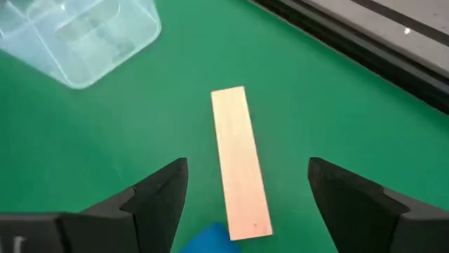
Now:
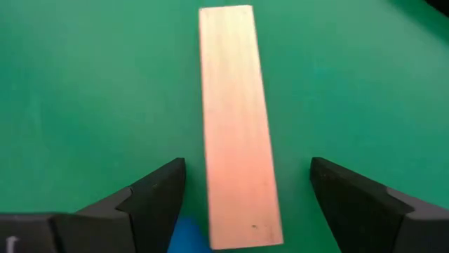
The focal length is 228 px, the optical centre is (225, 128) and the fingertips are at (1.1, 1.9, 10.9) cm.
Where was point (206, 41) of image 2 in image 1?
[216, 111]
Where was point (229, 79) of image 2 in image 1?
[233, 133]
